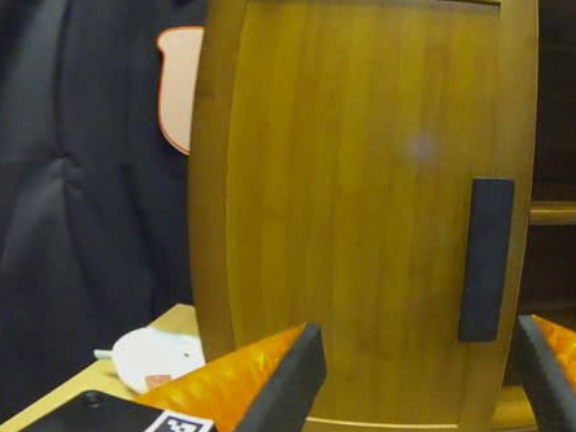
dark vertical handle (x, y):
(485, 258)
